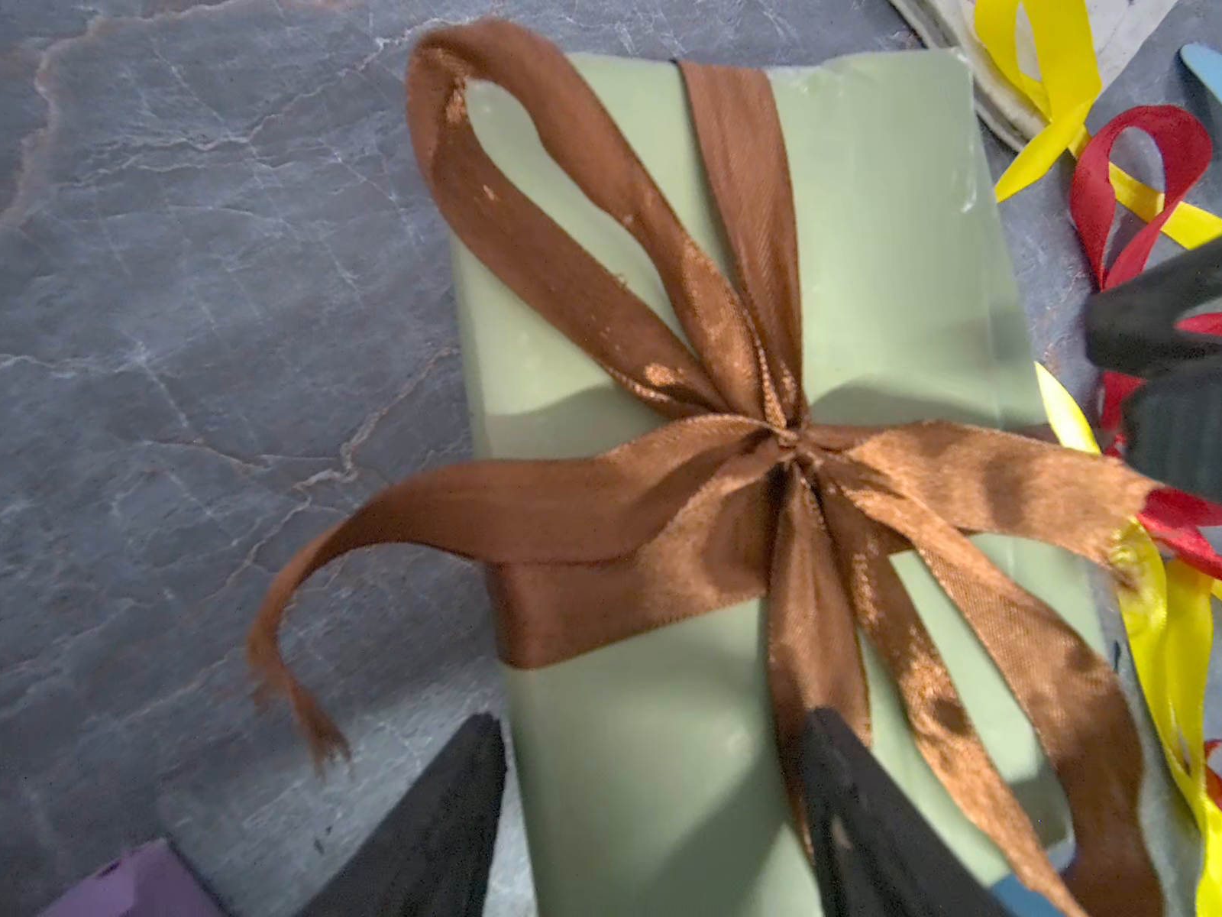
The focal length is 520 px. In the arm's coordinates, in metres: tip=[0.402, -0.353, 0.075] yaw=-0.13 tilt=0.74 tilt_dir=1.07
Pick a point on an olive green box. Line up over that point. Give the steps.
Olive green box: pixel (892, 238)
Going straight down, the gripper lands at: (639, 742)
Gap right in the picture: about 0.058 m
Gap up in the picture: about 0.099 m
Picture right, in the arm's axes = (cos(yaw), sin(yaw)) = (cos(-0.13), sin(-0.13)) = (0.992, -0.130)
Picture up, in the arm's axes = (-sin(yaw), cos(yaw)) = (0.130, 0.992)
Move = gap right * picture right + gap up * picture up = 0.058 * (0.992, -0.130) + 0.099 * (0.130, 0.992) = (0.070, 0.091) m
Target = tip + move = (0.402, -0.353) + (0.070, 0.091) = (0.472, -0.262) m
Length of the move = sqrt(0.070^2 + 0.091^2) = 0.115 m
Lined up before the move (within 0.02 m)? 0.115 >= 0.02, so no
